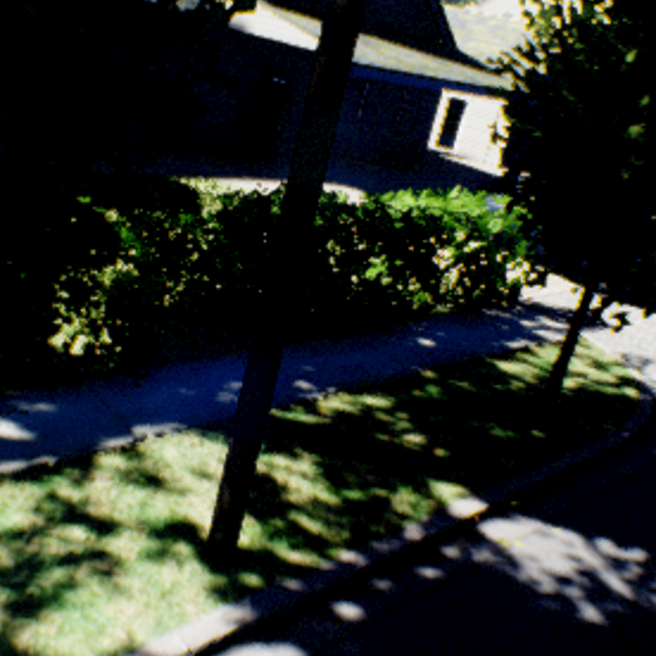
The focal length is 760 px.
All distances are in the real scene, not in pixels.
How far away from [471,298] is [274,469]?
593 cm

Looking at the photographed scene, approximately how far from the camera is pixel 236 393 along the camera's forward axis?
26.4 ft

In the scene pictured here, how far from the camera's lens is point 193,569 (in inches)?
218

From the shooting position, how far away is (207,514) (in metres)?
6.13

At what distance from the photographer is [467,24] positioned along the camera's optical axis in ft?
106

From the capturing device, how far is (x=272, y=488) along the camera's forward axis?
21.9 feet

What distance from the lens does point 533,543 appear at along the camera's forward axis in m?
7.15

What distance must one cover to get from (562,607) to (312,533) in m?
2.06

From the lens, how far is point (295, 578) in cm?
573

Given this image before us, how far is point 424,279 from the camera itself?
425 inches

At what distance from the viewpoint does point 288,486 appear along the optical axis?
6765 millimetres

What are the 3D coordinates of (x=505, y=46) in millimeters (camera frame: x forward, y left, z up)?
(30511, -7086, 11549)

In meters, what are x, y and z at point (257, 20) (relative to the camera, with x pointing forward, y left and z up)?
(18.00, 1.77, 7.62)

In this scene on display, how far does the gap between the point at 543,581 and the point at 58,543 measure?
12.9 ft

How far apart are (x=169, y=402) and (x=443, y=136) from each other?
3171 centimetres

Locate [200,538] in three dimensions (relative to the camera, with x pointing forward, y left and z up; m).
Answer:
(5.86, 0.99, -1.56)

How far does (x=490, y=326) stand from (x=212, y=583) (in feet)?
24.7
